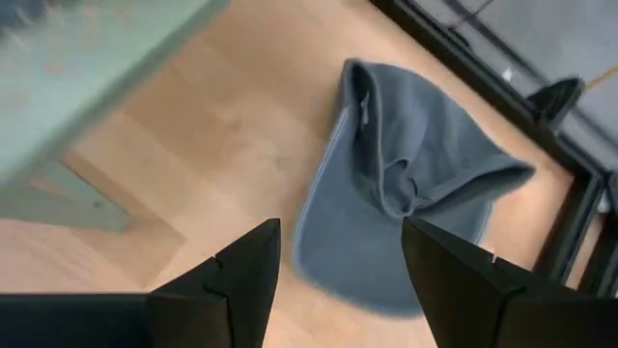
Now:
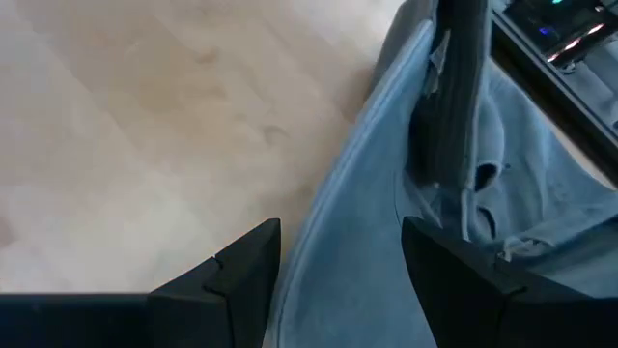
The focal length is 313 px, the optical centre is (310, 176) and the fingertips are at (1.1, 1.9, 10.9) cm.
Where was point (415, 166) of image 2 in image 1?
[361, 165]
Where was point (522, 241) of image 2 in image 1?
[423, 199]
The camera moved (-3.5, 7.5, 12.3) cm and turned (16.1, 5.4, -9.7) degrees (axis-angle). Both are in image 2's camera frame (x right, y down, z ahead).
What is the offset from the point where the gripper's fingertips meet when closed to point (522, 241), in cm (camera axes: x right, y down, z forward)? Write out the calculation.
Match in image 1: (423, 199)
Lens distortion: small
Corrected for the turn = (423, 199) rotated by (-16.1, -5.4, 9.7) degrees = (384, 307)
Parallax in x = 384 - 522 = -138 px
Pixels from centre = 384 - 310 = 74 px
Depth = (focal length · move right - pixels from centre · move ahead) / parallax = (313 · (-3.5) - 74 · 12.3) / (-138) = (-1095.5 - 910.2) / (-138) = -2005.7 / (-138) = 14.5 cm
Right of the camera = (x - centre x) · depth / focal length = (522 - 310) · 14.5 / 313 = 9.8 cm
Down from the camera = (y - centre y) · depth / focal length = (241 - 176) · 14.5 / 313 = 3.0 cm
Offset = (right, down, depth) - fingertips = (9.8, 3.0, 14.5) - (1.1, 1.9, 10.9) = (8.7, 1.1, 3.6) cm
Would the fingertips close on that exact spot? no
